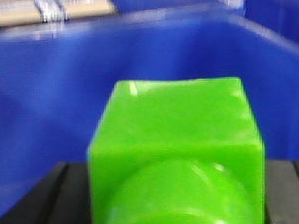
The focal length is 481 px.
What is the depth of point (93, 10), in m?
0.812
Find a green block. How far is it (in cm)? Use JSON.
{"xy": [175, 137], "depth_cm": 9.0}
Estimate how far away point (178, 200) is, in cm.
7.9
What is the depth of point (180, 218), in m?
0.076
